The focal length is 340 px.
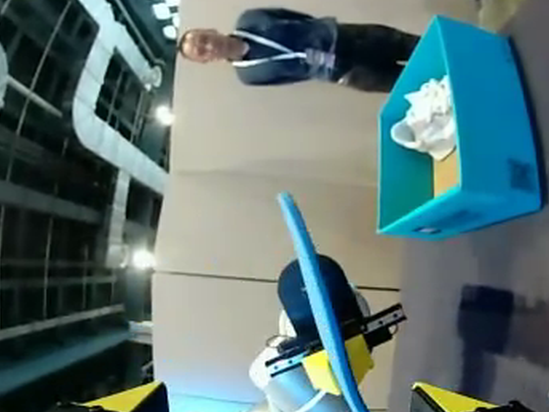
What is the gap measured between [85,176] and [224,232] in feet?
13.03

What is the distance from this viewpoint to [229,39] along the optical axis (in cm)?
138.1

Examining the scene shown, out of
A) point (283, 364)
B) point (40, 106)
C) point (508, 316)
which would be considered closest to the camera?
point (283, 364)

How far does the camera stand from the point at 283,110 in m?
1.98

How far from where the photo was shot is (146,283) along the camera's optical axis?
5637 millimetres

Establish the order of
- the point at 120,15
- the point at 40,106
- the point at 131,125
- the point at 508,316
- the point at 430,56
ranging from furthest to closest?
the point at 131,125 > the point at 120,15 > the point at 40,106 > the point at 430,56 > the point at 508,316

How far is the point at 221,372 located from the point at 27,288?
139.74 inches

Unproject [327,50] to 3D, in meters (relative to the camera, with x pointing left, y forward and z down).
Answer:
(-0.220, 1.349, -0.689)

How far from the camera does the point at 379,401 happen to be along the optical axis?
1.65 meters

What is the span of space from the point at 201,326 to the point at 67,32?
171.93 inches

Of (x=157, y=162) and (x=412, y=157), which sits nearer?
(x=412, y=157)

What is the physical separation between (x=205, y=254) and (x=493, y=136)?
175.3 cm

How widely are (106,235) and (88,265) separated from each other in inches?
23.81

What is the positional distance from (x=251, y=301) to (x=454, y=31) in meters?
1.71

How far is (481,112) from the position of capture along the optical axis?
377mm

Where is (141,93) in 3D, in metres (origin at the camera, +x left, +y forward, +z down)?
(2.448, 5.680, -2.167)

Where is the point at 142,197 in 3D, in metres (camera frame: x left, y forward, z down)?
(2.450, 5.959, -0.230)

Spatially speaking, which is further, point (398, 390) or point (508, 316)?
point (398, 390)

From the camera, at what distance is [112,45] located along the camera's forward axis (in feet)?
14.35

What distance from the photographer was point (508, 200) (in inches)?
14.08

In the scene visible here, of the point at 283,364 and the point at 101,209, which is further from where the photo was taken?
the point at 101,209

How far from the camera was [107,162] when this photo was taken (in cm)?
502.1

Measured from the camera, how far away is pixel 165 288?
6.244 feet
